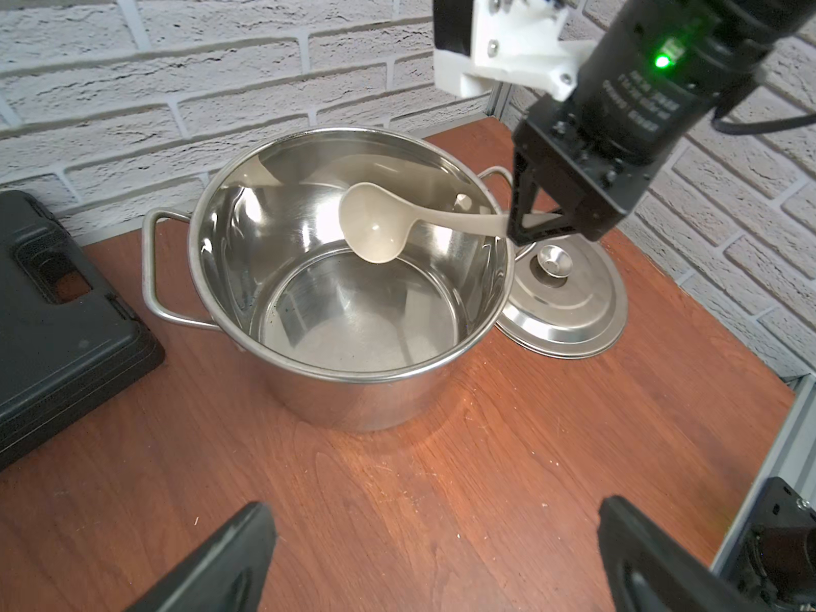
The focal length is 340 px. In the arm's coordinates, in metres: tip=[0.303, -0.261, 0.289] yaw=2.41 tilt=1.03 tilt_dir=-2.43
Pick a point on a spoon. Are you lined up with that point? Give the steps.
Spoon: at (375, 224)
Spot straight below the gripper: (377, 531)
Error right in the picture ≈ -0.031 m
Error up in the picture ≈ 0.245 m
Picture right, in the arm's axes = (cos(yaw), sin(yaw)) = (cos(2.41), sin(2.41)) = (-0.744, 0.668)
Picture up, in the arm's axes = (-sin(yaw), cos(yaw)) = (-0.668, -0.744)
Move = error right × picture right + error up × picture up = -0.031 × (-0.744, 0.668) + 0.245 × (-0.668, -0.744) = (-0.141, -0.203) m
Goal = tip + move = (0.303, -0.261) + (-0.141, -0.203) = (0.162, -0.464) m
Length of the move = √((-0.141)² + (-0.203)²) = 0.247 m
Lined up (within 0.02 m)? 0.247 ≥ 0.02, so no
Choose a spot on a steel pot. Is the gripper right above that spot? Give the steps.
Steel pot: at (370, 402)
Spot straight below the gripper: (377, 531)
Error right in the picture ≈ -0.019 m
Error up in the picture ≈ 0.084 m
Picture right, in the arm's axes = (cos(yaw), sin(yaw)) = (cos(2.41), sin(2.41)) = (-0.744, 0.668)
Picture up, in the arm's axes = (-sin(yaw), cos(yaw)) = (-0.668, -0.744)
Move = error right × picture right + error up × picture up = -0.019 × (-0.744, 0.668) + 0.084 × (-0.668, -0.744) = (-0.042, -0.075) m
Goal = tip + move = (0.303, -0.261) + (-0.042, -0.075) = (0.261, -0.336) m
Length of the move = √((-0.042)² + (-0.075)²) = 0.086 m
Lined up (within 0.02 m)? 0.086 ≥ 0.02, so no
